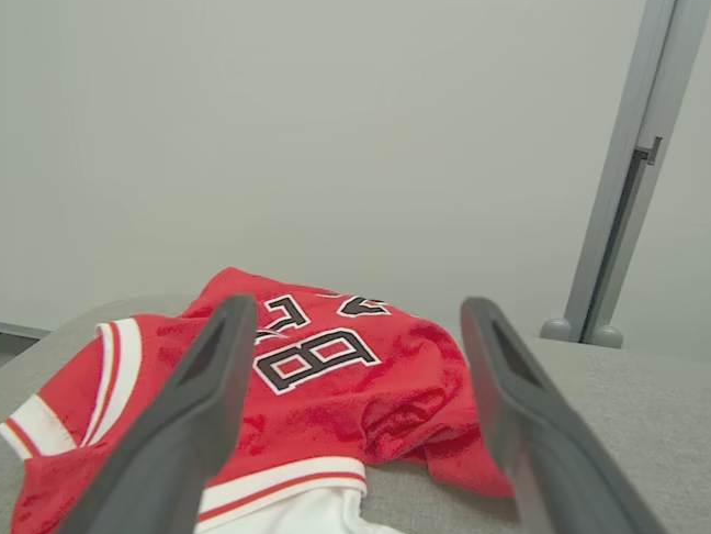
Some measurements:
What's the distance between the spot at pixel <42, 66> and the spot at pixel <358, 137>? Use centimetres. Approximately 46.1 centimetres
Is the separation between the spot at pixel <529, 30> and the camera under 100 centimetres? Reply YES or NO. YES
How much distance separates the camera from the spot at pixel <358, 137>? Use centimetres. Approximately 71.7 centimetres
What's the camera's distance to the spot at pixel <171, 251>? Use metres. Approximately 0.839 metres
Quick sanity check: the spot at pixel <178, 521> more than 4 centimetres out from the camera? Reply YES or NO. YES
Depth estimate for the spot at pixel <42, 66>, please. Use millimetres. Approximately 766 millimetres
